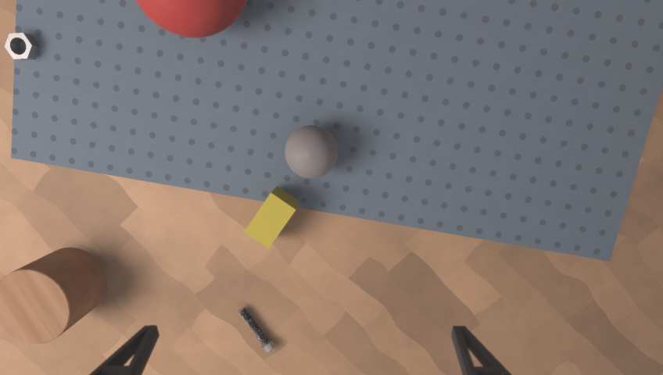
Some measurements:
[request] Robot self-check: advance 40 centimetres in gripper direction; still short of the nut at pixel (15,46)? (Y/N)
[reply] N
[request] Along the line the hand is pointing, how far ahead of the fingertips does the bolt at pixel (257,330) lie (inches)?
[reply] The bolt at pixel (257,330): 5.0 inches.
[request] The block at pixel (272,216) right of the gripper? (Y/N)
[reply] N
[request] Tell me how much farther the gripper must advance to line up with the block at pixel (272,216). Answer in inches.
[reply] Still 5.4 inches.
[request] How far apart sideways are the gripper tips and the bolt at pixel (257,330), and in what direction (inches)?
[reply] For the bolt at pixel (257,330): 1.8 inches to the left.
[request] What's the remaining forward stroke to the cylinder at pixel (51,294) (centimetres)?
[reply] 10.7 centimetres along the approach axis.
